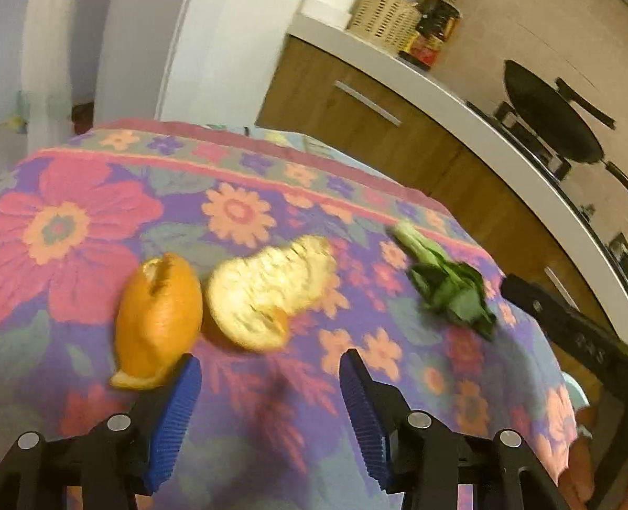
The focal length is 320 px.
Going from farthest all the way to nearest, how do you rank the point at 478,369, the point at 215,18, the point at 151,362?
1. the point at 215,18
2. the point at 478,369
3. the point at 151,362

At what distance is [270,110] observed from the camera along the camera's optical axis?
25.47 inches

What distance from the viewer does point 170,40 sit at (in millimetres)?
376

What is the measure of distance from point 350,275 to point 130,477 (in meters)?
0.176

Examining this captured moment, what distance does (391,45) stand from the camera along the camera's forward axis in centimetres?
65.8

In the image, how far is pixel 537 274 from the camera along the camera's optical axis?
17.37 inches

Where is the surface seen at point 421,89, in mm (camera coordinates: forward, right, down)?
(447, 178, -264)

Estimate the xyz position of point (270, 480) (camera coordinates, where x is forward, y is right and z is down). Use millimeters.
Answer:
(110, -16, 94)

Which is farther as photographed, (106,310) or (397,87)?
(397,87)

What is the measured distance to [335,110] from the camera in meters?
0.561

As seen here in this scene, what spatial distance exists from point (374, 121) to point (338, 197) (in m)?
0.332

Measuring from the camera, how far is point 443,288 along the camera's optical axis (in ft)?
0.713

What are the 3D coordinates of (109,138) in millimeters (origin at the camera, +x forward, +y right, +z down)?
(205, -157, -96)

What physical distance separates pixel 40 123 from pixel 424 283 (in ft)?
2.769

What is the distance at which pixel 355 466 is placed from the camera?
0.422 ft

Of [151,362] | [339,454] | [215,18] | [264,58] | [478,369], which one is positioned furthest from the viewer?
[264,58]

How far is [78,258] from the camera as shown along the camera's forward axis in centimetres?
13.6

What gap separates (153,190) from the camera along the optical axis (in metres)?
0.189

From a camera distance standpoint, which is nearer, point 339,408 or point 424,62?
point 339,408

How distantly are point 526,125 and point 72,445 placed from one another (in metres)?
0.868

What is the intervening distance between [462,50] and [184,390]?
3.705 ft

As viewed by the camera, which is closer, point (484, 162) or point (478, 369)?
point (478, 369)

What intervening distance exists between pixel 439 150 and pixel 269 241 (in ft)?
1.305
